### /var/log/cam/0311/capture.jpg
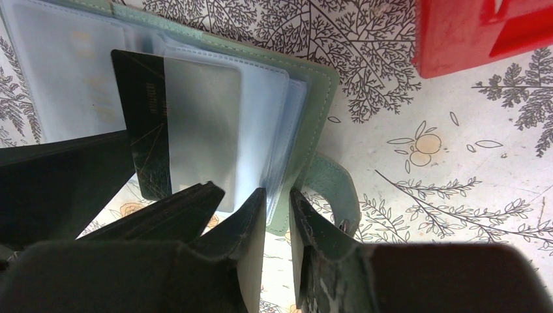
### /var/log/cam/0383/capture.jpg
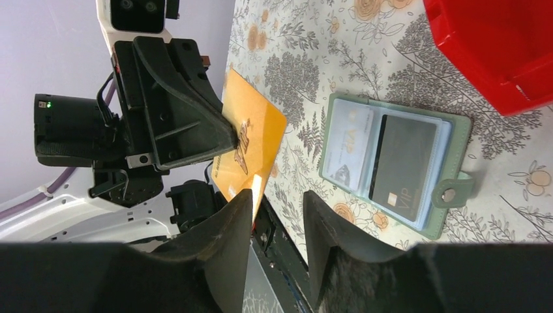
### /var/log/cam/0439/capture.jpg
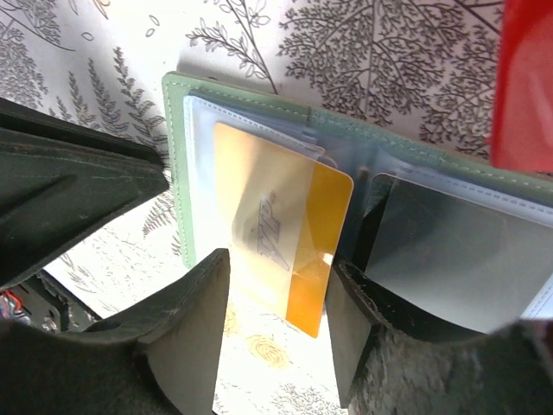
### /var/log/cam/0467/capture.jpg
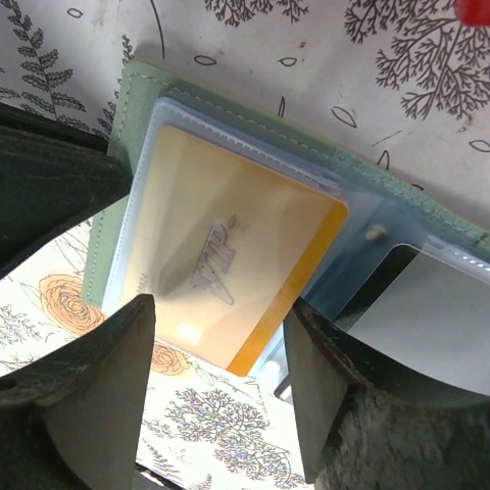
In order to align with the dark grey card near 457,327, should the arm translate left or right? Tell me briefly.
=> From what I can see, right.
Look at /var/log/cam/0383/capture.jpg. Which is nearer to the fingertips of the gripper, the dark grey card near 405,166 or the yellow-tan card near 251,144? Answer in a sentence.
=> Pretty sure it's the yellow-tan card.
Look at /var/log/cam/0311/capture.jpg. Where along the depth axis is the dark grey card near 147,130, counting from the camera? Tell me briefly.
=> Looks like 5.4 inches.
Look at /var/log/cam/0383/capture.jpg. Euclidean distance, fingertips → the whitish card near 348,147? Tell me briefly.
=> Looks like 6.9 inches.
